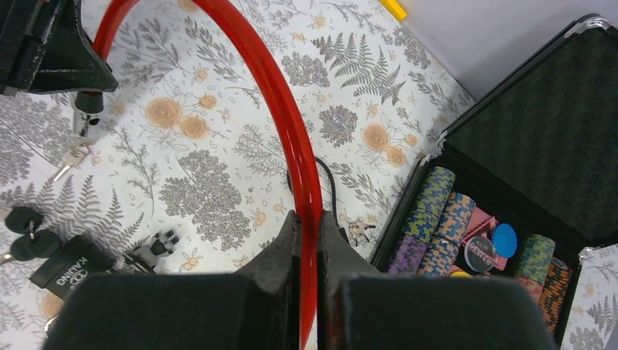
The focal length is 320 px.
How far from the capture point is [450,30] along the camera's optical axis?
0.479 metres

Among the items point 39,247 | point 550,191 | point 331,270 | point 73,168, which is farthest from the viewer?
point 550,191

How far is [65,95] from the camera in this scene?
36.9 centimetres

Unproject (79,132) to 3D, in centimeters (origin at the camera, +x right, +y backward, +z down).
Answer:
(-25.7, -34.5, -5.1)

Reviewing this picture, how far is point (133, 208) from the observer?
14.44 inches

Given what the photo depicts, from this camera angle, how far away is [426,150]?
482 mm

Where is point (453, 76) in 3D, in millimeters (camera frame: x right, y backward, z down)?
(241, -532, -173)

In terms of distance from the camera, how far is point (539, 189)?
0.446 meters

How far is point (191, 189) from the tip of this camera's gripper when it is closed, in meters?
0.279

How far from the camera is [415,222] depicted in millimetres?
409

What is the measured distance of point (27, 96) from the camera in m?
0.359

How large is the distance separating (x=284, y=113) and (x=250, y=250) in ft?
0.981

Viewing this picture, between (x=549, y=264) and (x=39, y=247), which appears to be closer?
(x=39, y=247)

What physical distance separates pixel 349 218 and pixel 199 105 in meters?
0.248

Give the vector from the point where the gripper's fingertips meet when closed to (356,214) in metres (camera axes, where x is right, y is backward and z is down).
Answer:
(0.062, -0.286, 0.031)

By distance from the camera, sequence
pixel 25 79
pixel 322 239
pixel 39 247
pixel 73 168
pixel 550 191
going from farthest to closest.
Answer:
pixel 550 191 → pixel 73 168 → pixel 39 247 → pixel 25 79 → pixel 322 239

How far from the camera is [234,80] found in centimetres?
42.3

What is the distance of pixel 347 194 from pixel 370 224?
0.053 metres

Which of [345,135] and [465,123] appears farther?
[345,135]

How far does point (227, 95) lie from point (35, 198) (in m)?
0.245

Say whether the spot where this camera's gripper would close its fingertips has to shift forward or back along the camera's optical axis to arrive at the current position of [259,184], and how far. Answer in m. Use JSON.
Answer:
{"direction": "forward", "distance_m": 0.259}

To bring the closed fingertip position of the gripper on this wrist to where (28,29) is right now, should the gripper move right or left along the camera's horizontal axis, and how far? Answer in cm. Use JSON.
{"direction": "left", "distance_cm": 18.9}

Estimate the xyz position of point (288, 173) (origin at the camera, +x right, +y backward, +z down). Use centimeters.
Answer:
(-3.1, -41.5, -0.7)

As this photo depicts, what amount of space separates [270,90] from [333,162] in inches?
12.55

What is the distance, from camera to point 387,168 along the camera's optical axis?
45.9 centimetres

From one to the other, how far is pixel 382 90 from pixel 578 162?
0.273m
